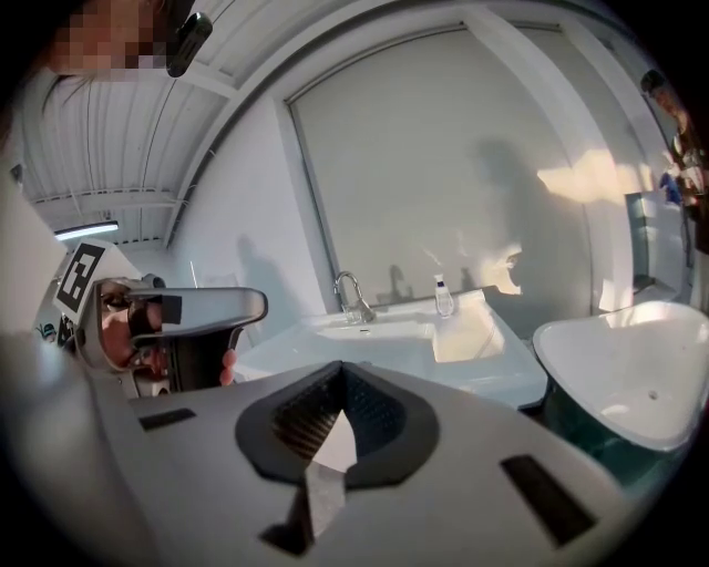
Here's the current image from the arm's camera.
Q1. i need the depth for the surface at [361, 277]
In cm, please.
A1. 93cm

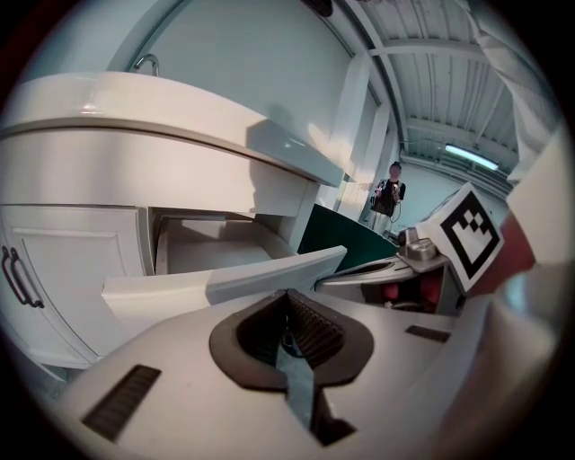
Q2. i need the depth for the surface at [372, 125]
In cm, please.
A2. 156cm

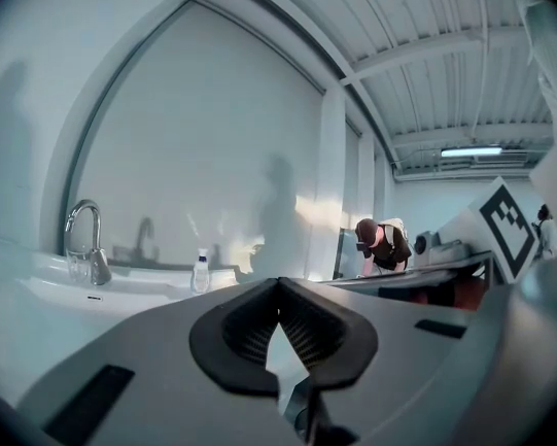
Q3. i need the depth for the surface at [328, 225]
In cm, please.
A3. 123cm

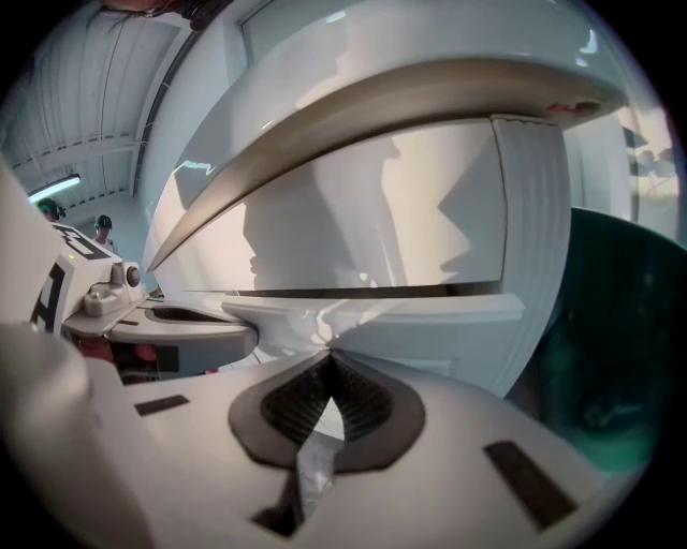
Q4. i need the depth for the surface at [264, 293]
In cm, please.
A4. 16cm

